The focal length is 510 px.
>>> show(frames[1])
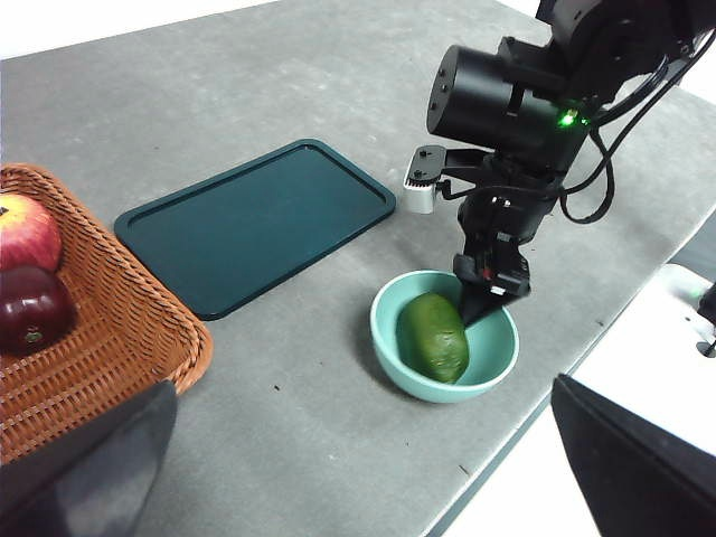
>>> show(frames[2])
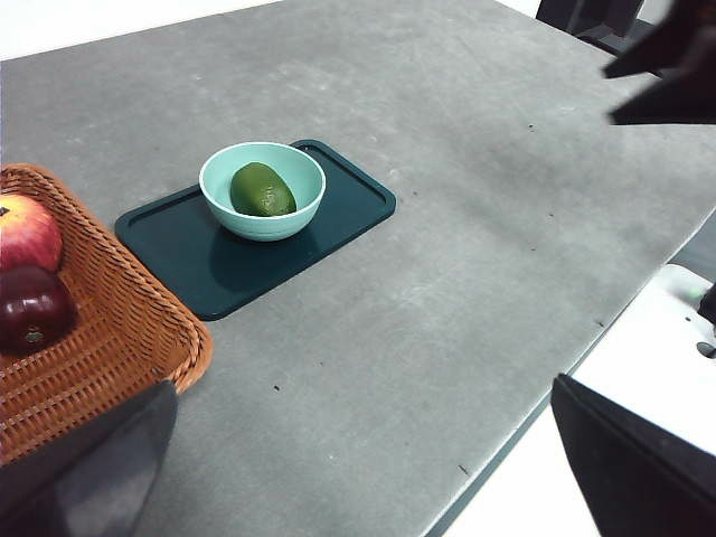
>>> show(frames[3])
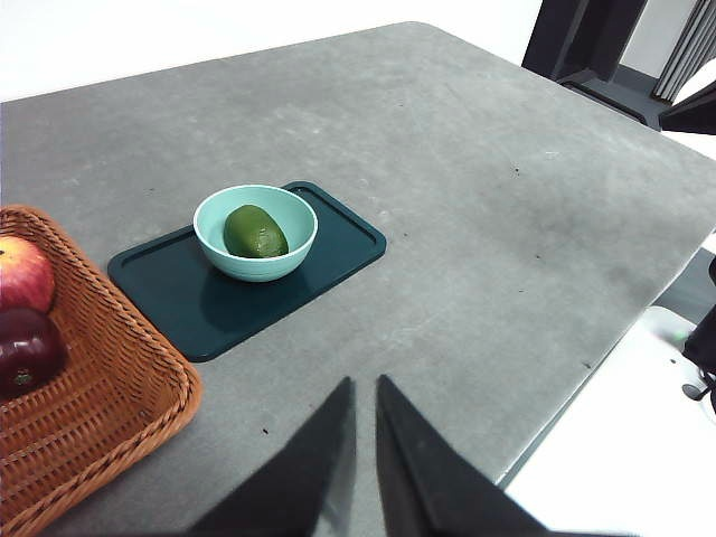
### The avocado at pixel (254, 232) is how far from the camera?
20 inches

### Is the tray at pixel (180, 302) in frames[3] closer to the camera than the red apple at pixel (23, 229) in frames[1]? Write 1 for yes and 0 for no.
0

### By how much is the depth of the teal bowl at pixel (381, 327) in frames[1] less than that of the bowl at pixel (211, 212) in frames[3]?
4 inches

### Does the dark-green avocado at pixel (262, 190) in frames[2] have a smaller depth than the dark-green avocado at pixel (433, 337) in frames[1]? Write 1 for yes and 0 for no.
0

